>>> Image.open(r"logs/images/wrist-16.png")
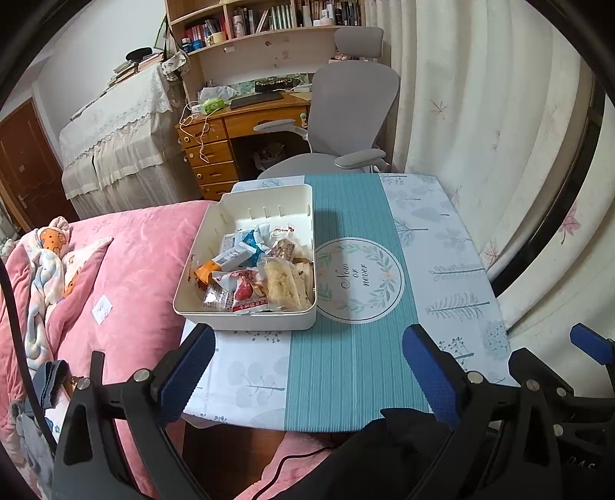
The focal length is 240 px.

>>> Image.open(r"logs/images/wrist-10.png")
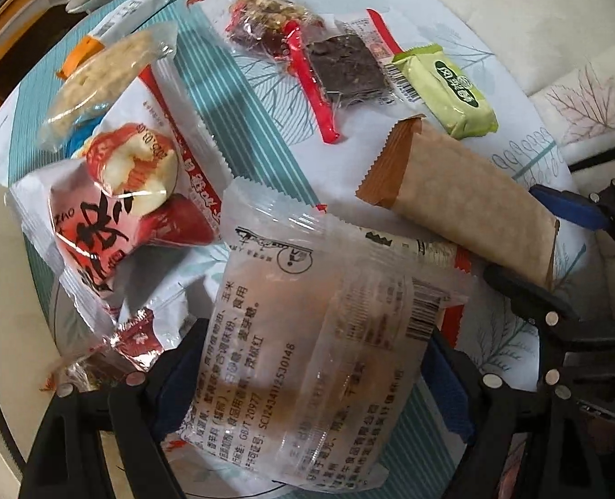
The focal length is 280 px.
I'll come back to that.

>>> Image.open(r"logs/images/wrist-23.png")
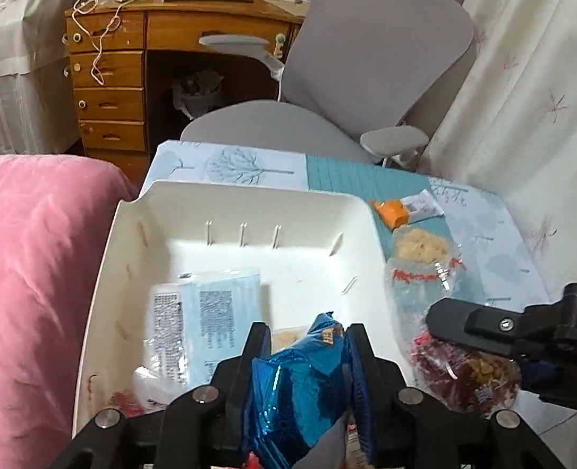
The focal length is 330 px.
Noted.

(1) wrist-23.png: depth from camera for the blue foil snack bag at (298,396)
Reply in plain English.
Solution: Somewhere near 8cm.
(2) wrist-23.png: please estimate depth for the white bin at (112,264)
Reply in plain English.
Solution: Roughly 25cm.
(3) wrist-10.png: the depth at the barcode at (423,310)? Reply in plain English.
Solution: It's 9cm away.
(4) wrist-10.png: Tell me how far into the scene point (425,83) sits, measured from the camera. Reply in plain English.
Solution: 12cm, roughly.
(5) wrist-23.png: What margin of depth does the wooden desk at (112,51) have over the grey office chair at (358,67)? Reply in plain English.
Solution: Approximately 14cm.
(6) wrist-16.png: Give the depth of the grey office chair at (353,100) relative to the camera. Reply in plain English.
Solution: I'd say 82cm.
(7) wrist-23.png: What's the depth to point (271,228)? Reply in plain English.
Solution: 36cm from the camera.
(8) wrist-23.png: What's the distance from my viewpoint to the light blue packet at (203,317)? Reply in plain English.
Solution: 28cm from the camera.
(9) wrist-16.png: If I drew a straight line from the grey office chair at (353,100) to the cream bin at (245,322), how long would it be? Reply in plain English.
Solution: Roughly 95cm.
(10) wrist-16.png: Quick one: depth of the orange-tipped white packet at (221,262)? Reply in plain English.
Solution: It's 42cm away.
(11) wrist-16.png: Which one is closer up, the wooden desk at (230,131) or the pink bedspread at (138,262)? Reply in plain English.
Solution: Should be the pink bedspread.
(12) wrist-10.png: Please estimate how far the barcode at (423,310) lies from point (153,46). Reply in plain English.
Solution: Estimated: 19cm.
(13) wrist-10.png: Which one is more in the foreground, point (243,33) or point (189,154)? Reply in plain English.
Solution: Going with point (189,154).
